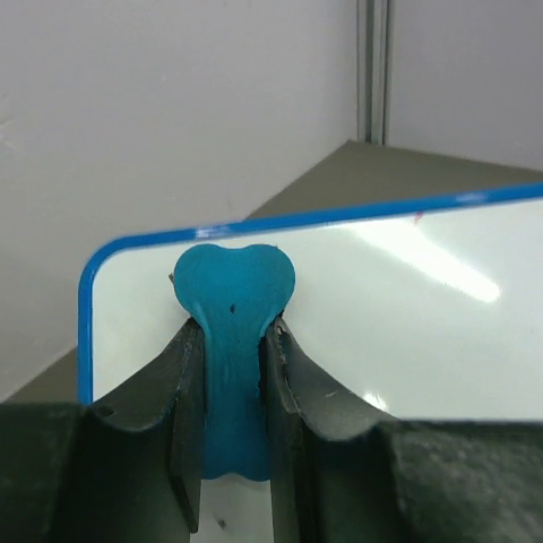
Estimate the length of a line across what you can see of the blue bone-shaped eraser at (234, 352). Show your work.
Real size ≈ 6.2 cm
Endpoints: (234, 249), (234, 472)
Size in pixels = 472 − 249 = 223 px
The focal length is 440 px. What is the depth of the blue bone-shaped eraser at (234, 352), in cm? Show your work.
Depth = focal length × real size ÷ size in pixels = 440 × 6.2 ÷ 223 = 12.2 cm
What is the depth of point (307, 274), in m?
0.160
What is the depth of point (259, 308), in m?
0.124
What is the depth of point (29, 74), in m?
0.270
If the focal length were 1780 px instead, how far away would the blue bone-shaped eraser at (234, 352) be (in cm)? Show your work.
Depth = focal length × real size ÷ size in pixels = 1780 × 6.2 ÷ 223 = 49.5 cm
